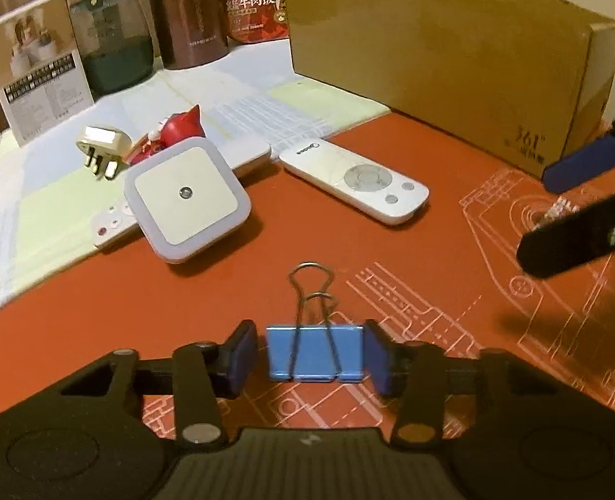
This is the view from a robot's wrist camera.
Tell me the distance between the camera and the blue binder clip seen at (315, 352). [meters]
It's 0.154 metres away.

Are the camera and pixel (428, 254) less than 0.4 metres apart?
yep

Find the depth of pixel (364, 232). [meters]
Roughly 0.221 metres from the viewpoint.

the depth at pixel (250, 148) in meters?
About 0.263 metres.

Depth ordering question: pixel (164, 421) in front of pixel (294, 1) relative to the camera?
yep

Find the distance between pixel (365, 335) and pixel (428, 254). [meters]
Just about 0.084 metres.

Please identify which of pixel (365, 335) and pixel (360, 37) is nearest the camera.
I'd say pixel (365, 335).

